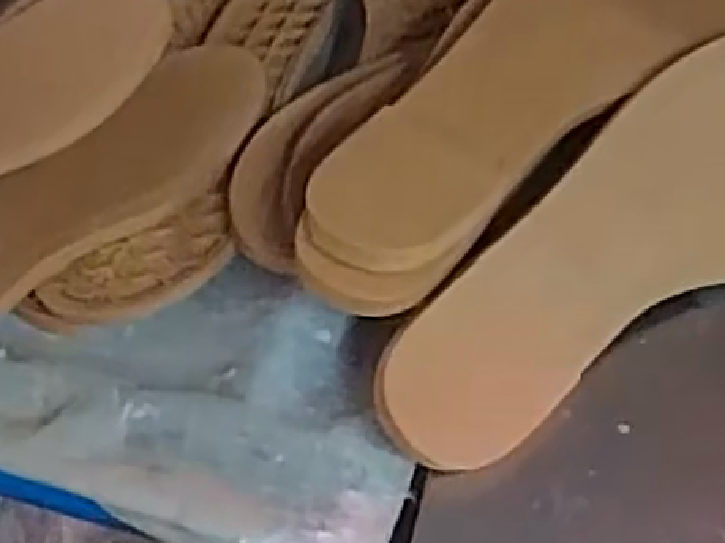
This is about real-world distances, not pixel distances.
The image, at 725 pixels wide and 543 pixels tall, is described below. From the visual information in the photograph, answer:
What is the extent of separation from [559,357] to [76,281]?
19.5 centimetres

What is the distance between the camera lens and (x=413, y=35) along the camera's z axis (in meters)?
0.531

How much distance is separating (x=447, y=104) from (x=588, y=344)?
10.4 centimetres

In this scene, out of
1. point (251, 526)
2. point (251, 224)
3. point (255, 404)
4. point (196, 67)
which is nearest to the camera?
point (251, 526)

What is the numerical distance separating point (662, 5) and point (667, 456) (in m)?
0.177

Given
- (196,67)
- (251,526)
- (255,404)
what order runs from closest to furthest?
(251,526)
(255,404)
(196,67)

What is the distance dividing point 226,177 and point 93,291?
0.075 metres

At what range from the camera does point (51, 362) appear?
0.435 m

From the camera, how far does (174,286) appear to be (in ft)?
1.494

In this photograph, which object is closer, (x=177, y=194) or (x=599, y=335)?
(x=599, y=335)

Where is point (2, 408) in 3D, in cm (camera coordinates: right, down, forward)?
(-13.8, 5.2, 41.2)

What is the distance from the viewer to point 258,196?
0.458m

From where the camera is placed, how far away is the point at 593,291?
1.394 ft

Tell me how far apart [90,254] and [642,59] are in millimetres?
233

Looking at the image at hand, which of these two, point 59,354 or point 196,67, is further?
point 196,67

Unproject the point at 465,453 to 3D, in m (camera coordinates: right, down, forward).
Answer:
(0.035, 0.064, 0.399)

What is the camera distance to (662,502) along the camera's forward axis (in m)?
0.394

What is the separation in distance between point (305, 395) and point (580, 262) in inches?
4.43

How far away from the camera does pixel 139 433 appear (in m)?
0.402

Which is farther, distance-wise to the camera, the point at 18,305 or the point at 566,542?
the point at 18,305

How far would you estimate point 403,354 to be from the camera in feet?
1.306

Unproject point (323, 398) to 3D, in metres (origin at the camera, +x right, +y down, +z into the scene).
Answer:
(-0.016, 0.048, 0.418)

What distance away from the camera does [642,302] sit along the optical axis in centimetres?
42.9
